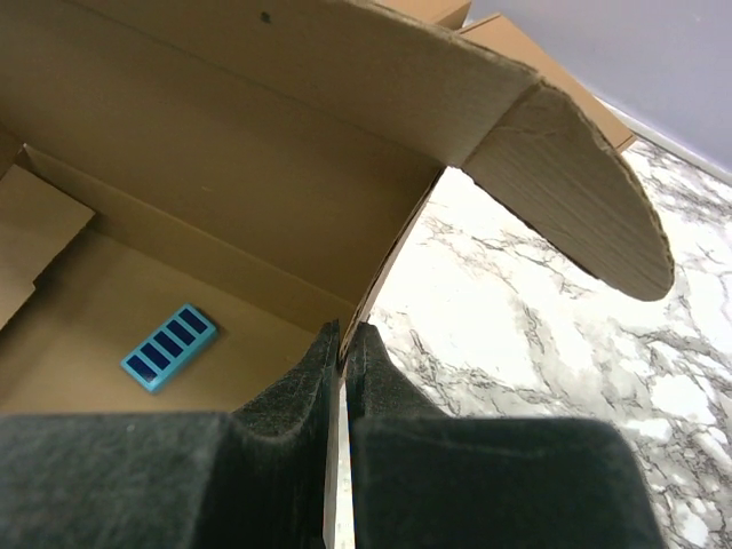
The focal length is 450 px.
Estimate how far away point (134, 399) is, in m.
0.302
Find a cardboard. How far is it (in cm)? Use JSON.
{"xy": [494, 33], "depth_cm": 47.0}
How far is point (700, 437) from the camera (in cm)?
36.2
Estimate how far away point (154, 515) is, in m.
0.030
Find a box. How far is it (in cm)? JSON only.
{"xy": [305, 153], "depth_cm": 15.4}
